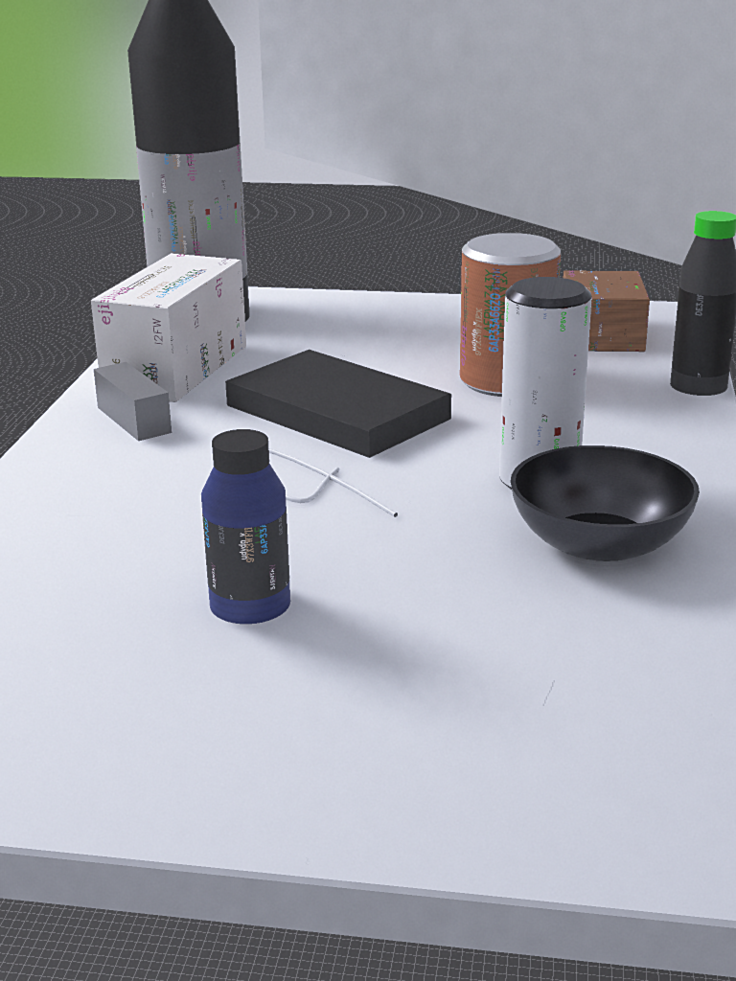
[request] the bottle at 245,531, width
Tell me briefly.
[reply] Around 0.045 meters across.
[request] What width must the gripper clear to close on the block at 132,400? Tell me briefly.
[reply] Close to 0.042 meters.
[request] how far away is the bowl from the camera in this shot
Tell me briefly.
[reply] About 0.824 meters.
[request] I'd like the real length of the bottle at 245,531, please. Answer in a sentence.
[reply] It's about 0.106 meters long.
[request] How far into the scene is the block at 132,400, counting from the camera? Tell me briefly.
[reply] Maybe 0.928 meters.
